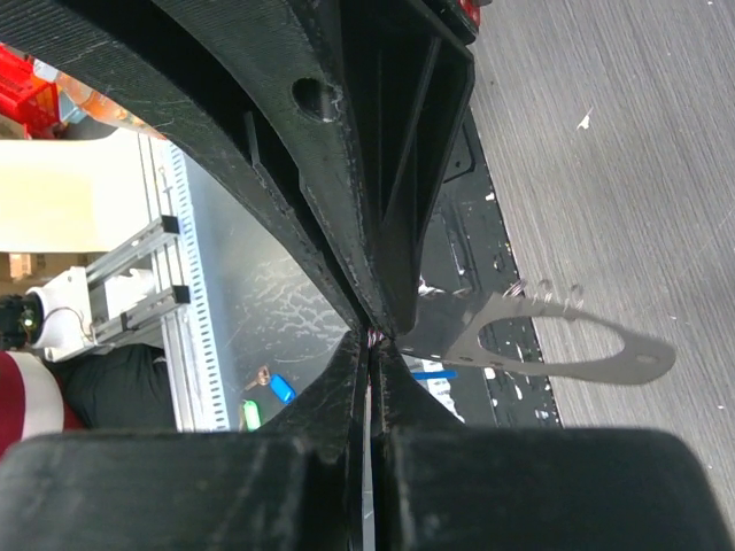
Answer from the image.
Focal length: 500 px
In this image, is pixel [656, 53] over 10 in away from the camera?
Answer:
Yep
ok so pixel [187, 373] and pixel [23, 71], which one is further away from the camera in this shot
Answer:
Pixel [23, 71]
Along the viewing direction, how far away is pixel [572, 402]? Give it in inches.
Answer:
Approx. 17.8 in
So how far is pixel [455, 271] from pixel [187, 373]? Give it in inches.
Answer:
Approx. 18.9 in
